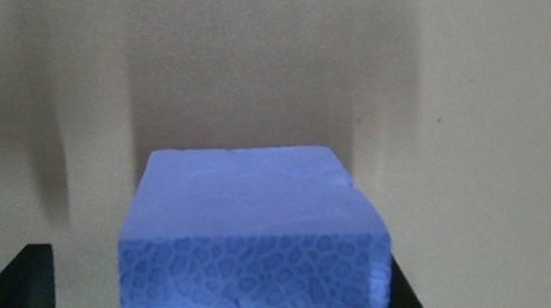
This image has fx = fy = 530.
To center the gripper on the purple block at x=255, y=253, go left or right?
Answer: Right
